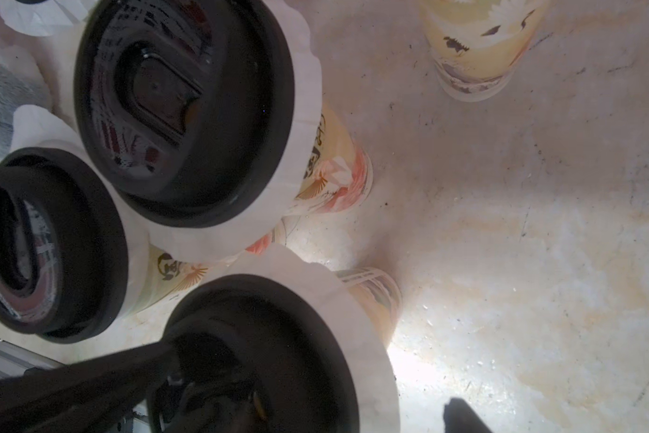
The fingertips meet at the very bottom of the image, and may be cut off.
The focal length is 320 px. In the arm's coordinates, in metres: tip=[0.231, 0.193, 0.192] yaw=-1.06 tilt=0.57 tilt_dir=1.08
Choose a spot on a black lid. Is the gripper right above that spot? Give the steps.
Black lid: at (38, 204)
Going straight down, the gripper lands at: (355, 419)
Error right in the image ≈ -0.131 m
Error up in the image ≈ 0.067 m
Image right, in the arm's axes = (cos(yaw), sin(yaw)) = (cos(-1.06), sin(-1.06)) = (0.489, -0.872)
Image up, in the arm's axes = (-sin(yaw), cos(yaw)) = (0.872, 0.489)
Move = error right × image right + error up × image up = -0.131 × (0.489, -0.872) + 0.067 × (0.872, 0.489) = (-0.006, 0.147) m
New position = tip + move = (0.231, 0.193) + (-0.006, 0.147) = (0.225, 0.340) m
Length of the move = √((-0.006)² + 0.147²) = 0.147 m
Lined up (within 0.02 m)? 0.147 ≥ 0.02, so no
